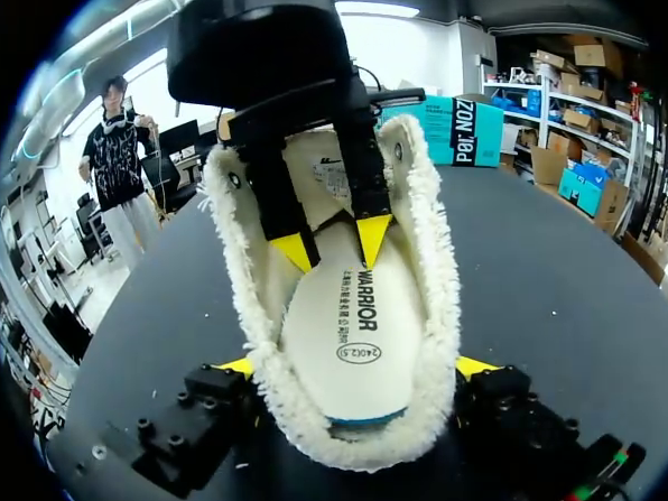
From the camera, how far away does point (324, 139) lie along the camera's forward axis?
13.3 cm

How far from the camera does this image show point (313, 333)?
3.70 inches

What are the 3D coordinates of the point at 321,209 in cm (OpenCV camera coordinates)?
(-0.9, -2.9, 16.3)

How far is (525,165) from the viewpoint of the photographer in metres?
1.870

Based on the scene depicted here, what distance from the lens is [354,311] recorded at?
104 millimetres

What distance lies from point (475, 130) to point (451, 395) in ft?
1.636

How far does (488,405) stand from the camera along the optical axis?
4.8 cm

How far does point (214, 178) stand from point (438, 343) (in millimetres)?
117

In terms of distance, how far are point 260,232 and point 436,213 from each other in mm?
93

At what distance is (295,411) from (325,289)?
0.069 m

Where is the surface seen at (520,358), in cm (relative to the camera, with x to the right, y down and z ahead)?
(10.2, 5.8, 8.9)

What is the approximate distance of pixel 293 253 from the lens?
139mm

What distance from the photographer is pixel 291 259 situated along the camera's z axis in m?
0.140

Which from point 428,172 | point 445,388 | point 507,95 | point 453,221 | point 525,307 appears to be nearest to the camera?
point 445,388

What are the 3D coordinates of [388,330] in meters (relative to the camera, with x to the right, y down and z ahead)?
(0.022, 0.033, 0.091)

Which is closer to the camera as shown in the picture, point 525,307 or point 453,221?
point 525,307

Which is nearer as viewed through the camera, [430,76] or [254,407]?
[254,407]

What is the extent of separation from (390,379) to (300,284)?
0.074 meters

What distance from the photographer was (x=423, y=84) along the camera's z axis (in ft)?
9.049

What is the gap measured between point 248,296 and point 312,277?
0.052 m

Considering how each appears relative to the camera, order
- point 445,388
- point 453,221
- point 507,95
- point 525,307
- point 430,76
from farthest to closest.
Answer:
point 430,76 > point 507,95 > point 453,221 > point 525,307 > point 445,388

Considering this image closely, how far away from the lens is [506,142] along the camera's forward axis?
1.413 meters
